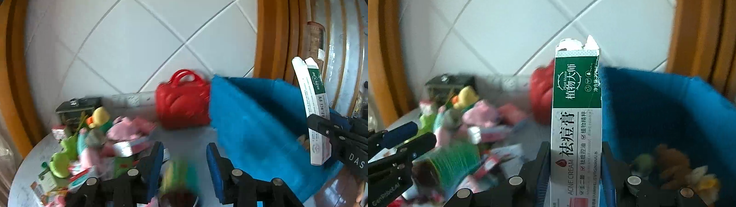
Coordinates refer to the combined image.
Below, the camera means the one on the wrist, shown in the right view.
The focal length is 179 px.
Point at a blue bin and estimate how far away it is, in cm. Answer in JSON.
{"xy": [708, 119], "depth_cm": 45.3}
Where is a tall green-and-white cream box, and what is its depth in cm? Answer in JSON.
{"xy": [575, 140], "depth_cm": 10.7}
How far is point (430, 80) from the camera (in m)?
0.703
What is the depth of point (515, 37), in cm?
71.6
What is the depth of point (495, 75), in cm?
78.3
